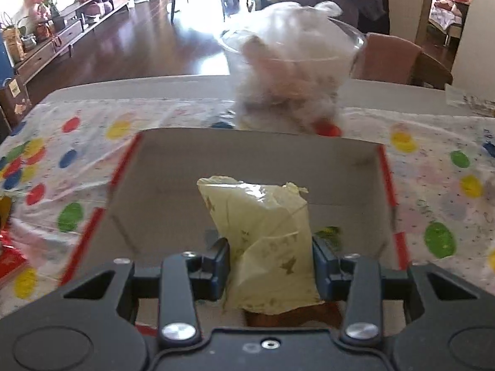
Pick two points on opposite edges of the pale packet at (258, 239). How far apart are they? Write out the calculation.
Real span ≈ 5.8 cm
Opposite edges: (251, 184), (270, 316)
Apparent span = √((270 − 251)² + (316 − 184)²) = 133 px
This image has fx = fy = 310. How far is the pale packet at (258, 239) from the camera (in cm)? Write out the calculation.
Depth = focal length × real span / apparent span = 310 × 5.8 / 133 = 13.5 cm
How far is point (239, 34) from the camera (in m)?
0.411
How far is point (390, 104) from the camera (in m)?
0.581
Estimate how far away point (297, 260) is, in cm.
11.9
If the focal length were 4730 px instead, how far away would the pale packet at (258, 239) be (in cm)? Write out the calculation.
Depth = focal length × real span / apparent span = 4730 × 5.8 / 133 = 206.3 cm
